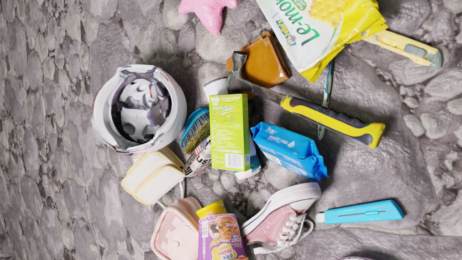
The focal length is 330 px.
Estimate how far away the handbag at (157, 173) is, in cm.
91.2
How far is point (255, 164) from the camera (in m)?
0.700
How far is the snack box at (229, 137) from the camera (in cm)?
68.3
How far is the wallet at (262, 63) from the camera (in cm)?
69.3
